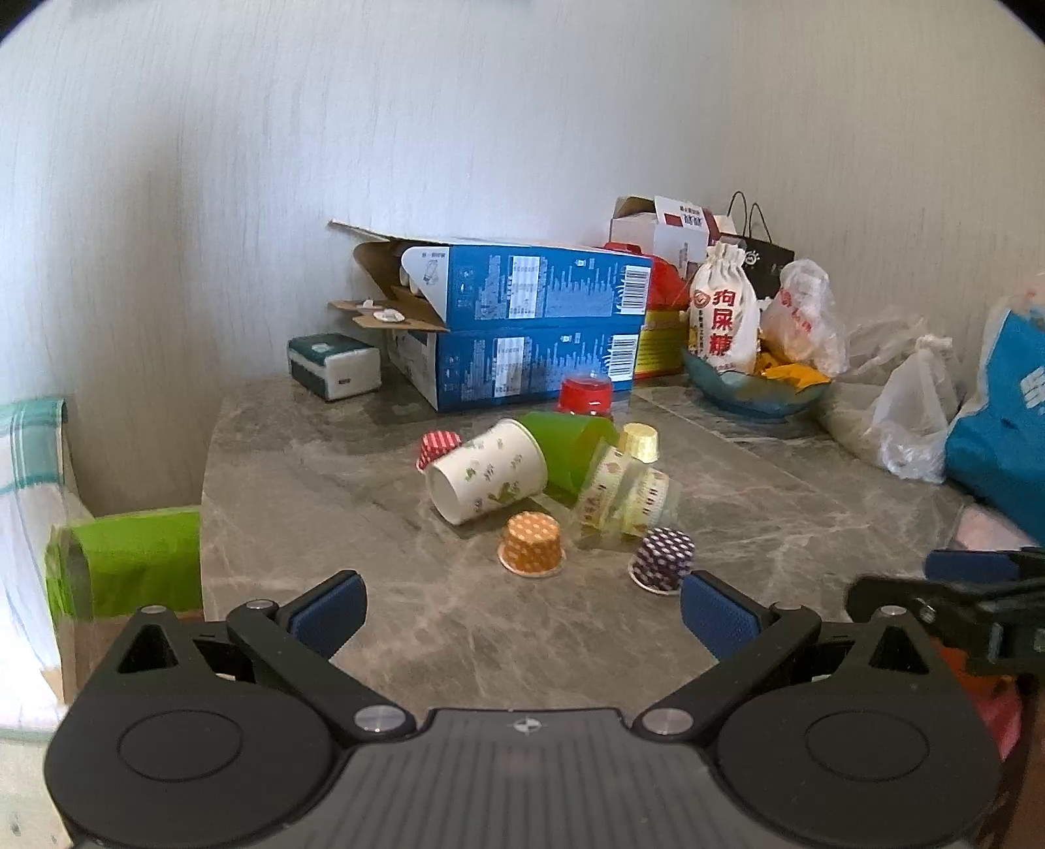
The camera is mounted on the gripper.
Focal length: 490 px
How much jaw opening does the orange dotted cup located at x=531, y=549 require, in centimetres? Approx. 4.3 centimetres
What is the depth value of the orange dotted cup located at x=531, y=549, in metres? Approx. 0.345 metres
